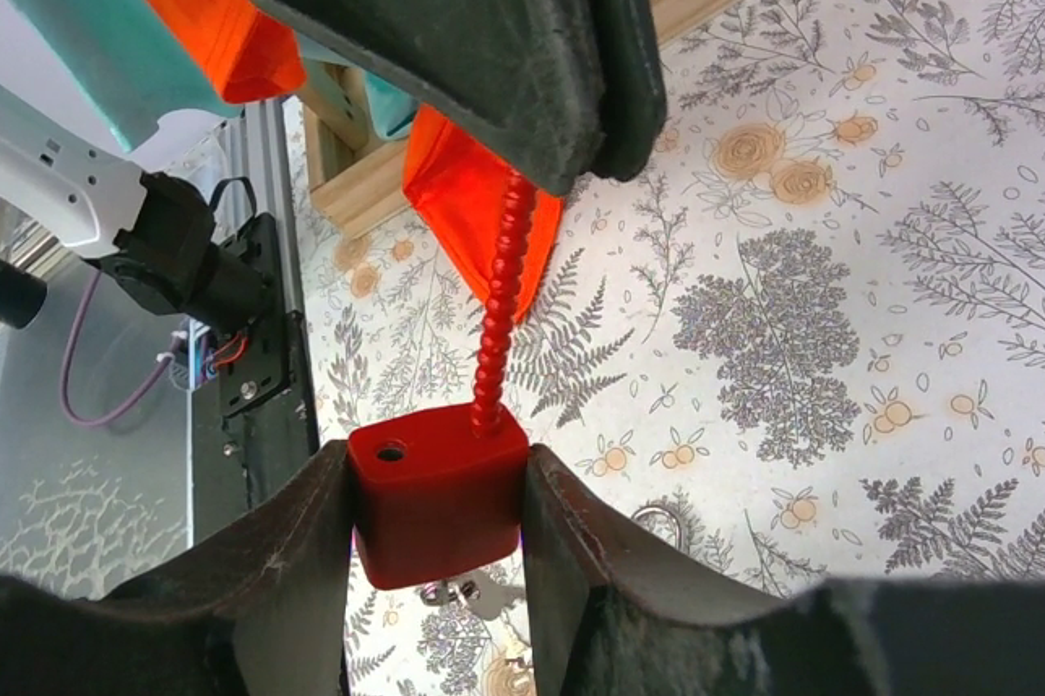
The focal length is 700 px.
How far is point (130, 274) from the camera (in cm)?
49.5
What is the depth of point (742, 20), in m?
0.45
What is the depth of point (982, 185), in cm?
33.3
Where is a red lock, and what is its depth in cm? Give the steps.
Pixel: (438, 472)
Endpoints: (427, 411), (457, 575)
Apparent size = sqrt((457 - 427)**2 + (575 - 411)**2) = 167 px
Real size ~ 3.4 cm
Depth = focal length * real size / apparent size = 700 * 3.4 / 167 = 14.3 cm
